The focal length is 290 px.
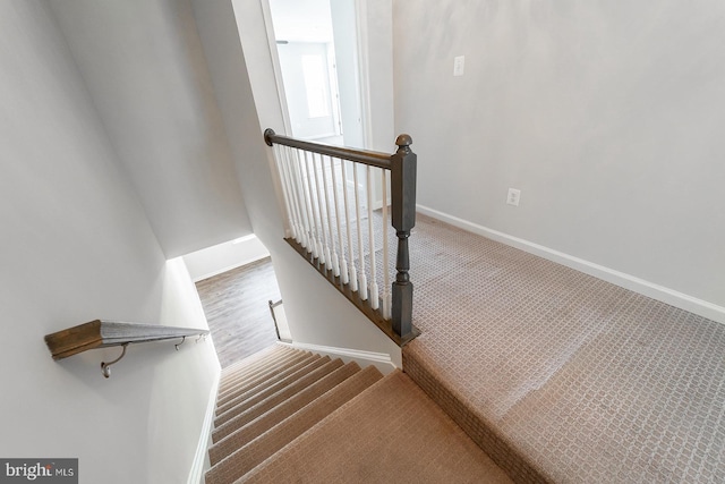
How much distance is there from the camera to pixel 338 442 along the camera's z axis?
1.11 metres

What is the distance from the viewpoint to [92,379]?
34.2 inches

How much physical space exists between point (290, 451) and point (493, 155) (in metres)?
2.02

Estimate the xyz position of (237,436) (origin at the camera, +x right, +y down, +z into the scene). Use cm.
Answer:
(-69, 108, 160)

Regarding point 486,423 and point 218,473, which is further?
point 218,473

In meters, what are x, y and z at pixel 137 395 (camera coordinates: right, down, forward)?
(-0.88, 0.60, 1.13)

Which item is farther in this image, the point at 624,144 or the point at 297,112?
the point at 297,112

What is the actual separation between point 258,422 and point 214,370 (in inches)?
76.7

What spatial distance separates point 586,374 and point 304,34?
7.07 m

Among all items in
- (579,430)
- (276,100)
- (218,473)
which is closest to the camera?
(579,430)

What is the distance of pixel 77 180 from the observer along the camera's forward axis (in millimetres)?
1315

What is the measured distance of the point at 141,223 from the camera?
2.21m

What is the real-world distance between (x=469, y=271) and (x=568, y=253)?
24.3 inches

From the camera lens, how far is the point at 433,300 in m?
1.60

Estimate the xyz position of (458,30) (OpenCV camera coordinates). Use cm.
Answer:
(63, -140, 190)

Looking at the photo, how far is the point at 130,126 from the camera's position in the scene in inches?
87.1

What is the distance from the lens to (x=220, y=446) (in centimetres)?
161

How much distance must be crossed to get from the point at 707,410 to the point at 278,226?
253 cm

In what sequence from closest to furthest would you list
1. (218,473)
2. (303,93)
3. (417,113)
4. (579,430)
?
(579,430) < (218,473) < (417,113) < (303,93)

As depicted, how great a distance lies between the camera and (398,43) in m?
2.31

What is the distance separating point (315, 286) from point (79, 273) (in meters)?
1.38

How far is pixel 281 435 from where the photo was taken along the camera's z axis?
1.34 m

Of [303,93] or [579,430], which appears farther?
[303,93]
